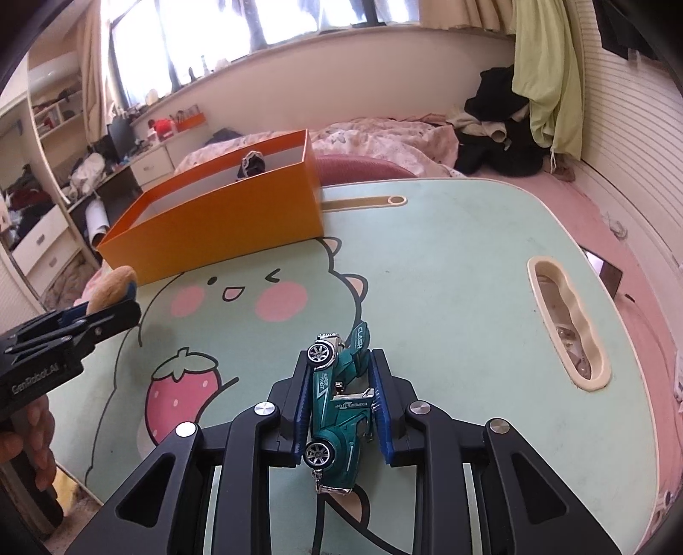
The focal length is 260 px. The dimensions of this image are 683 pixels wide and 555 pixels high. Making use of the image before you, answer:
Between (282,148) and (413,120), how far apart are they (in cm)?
114.6

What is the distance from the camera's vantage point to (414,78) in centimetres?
94.9

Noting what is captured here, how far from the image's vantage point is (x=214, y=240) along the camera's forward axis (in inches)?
7.96

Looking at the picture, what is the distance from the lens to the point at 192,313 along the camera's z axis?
0.604ft

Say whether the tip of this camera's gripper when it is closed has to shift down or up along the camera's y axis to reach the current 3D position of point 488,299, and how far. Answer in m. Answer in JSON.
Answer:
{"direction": "up", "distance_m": 0.031}

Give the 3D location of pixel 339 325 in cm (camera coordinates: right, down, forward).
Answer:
(-0.1, 2.1, 15.3)

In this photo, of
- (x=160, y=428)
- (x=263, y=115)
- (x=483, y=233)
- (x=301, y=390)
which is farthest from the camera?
(x=263, y=115)

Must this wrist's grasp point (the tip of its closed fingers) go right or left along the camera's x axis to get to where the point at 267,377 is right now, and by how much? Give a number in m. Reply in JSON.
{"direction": "left", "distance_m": 0.042}

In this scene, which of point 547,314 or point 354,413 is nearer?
point 354,413

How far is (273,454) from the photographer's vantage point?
6.2cm

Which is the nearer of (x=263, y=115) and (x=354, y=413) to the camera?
(x=354, y=413)

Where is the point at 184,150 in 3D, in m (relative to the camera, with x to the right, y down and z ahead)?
(-0.898, -0.798, 1.147)

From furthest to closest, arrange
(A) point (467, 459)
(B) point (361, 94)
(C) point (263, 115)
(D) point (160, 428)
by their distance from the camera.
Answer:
(C) point (263, 115)
(B) point (361, 94)
(D) point (160, 428)
(A) point (467, 459)

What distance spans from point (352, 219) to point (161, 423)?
0.723 feet

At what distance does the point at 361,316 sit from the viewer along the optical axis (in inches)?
6.07

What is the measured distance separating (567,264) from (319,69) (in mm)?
1427

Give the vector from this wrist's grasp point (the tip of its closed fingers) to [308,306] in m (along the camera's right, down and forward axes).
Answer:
(-0.022, -0.027, 0.039)

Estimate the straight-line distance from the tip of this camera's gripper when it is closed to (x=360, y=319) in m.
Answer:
0.032

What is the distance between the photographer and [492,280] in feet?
0.500

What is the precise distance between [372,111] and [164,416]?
4.774 ft

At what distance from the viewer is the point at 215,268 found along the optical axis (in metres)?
0.219

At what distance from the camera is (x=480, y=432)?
65mm

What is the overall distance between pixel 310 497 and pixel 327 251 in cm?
16.7

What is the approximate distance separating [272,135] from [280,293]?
0.960 metres

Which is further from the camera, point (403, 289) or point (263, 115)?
point (263, 115)

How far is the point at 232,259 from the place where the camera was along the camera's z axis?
222mm

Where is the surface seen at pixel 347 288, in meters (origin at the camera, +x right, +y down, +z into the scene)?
(0.004, -0.002, 0.172)
